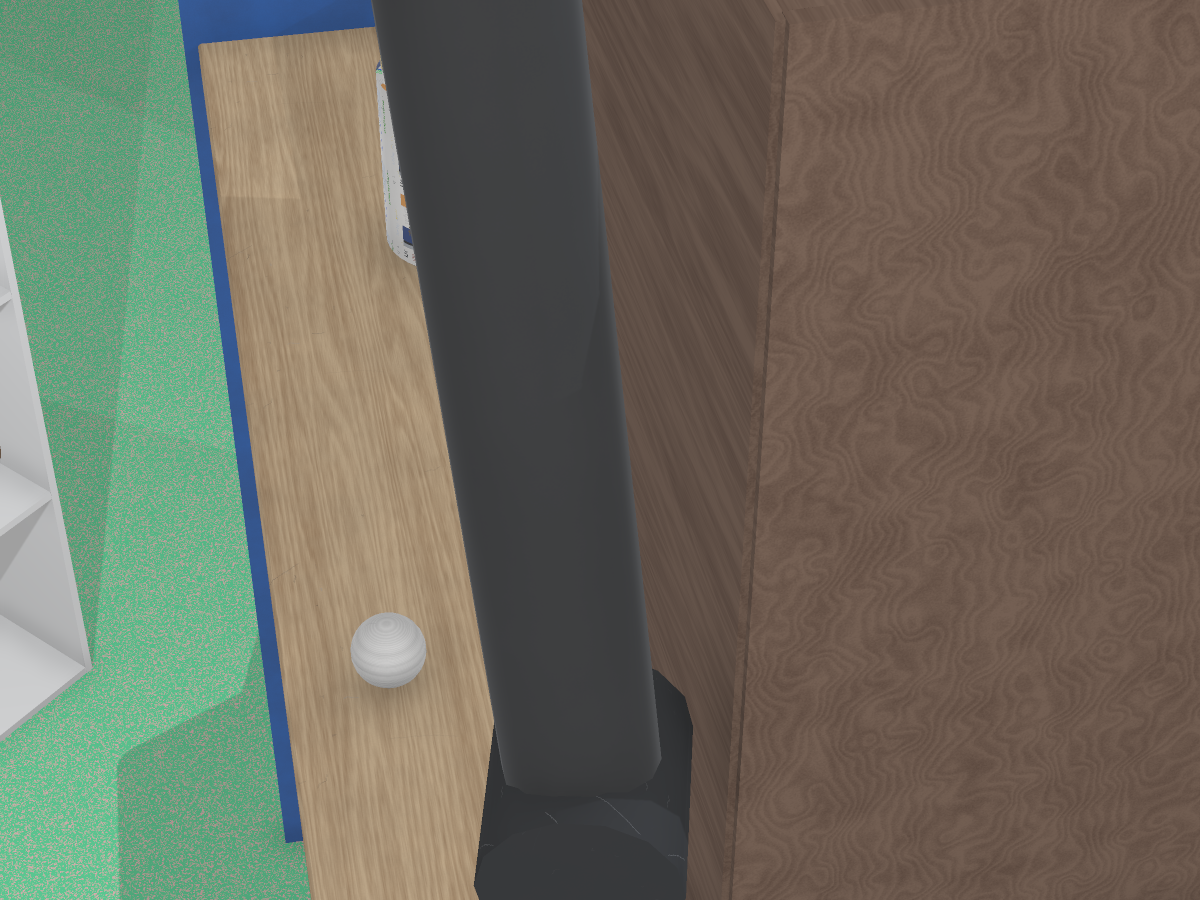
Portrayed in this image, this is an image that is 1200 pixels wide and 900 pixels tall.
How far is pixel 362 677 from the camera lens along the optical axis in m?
1.25

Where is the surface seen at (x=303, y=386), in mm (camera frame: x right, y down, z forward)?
(-180, -39, 1454)

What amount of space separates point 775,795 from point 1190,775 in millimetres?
203

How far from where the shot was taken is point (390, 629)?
1.25 metres

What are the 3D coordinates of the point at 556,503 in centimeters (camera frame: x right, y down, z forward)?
(-1.5, 1.9, 82.6)

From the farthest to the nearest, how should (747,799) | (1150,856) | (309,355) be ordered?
(309,355) > (1150,856) > (747,799)

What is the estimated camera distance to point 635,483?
110.6 cm

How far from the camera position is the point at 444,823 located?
1199 mm

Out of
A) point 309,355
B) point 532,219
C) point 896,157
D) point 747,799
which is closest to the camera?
point 532,219

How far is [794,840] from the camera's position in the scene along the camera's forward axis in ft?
3.42

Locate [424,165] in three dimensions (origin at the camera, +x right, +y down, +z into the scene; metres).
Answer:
(-0.054, -0.088, 0.742)

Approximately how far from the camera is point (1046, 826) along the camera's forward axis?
3.551ft

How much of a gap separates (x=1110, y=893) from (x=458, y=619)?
0.38 m

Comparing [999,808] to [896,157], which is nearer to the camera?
[896,157]

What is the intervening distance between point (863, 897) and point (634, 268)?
0.998 ft

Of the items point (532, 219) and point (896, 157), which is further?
point (896, 157)

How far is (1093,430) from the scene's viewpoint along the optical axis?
921 mm

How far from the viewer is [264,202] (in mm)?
1598

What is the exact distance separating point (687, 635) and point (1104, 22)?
36.1 centimetres

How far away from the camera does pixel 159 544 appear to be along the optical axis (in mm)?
2662

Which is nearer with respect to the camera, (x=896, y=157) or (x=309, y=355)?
(x=896, y=157)

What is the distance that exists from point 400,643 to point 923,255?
1.597ft

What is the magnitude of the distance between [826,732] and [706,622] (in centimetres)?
6.8
